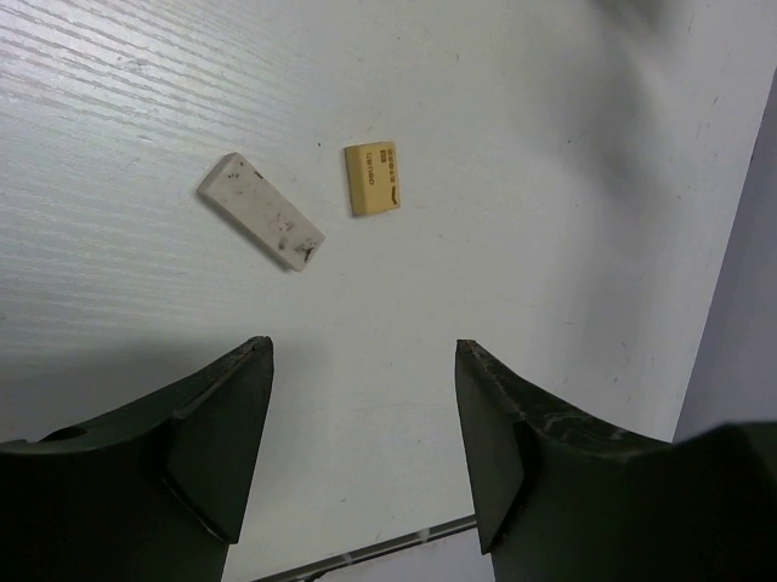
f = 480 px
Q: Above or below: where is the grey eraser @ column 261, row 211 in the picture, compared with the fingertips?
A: above
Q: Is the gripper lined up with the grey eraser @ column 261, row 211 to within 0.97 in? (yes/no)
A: no
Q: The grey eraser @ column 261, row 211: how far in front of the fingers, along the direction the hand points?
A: roughly 0.067 m
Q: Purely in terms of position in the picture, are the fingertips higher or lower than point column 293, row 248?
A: lower
